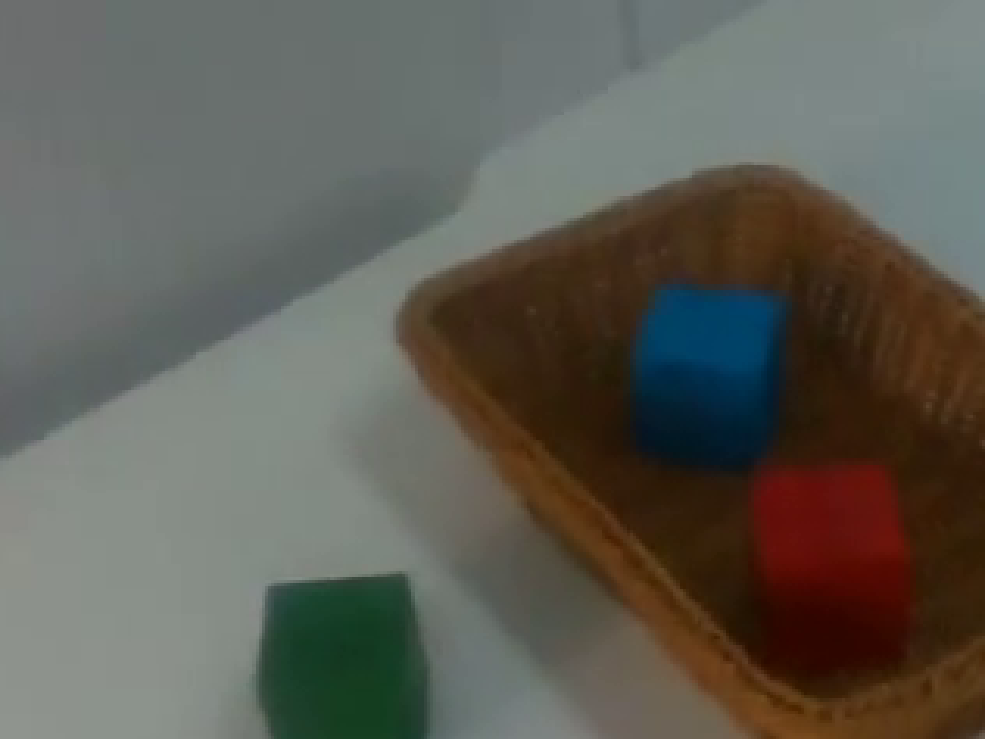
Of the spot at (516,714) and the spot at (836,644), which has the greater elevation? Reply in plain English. It's the spot at (836,644).
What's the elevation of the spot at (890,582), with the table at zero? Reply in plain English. Its height is 52 millimeters.
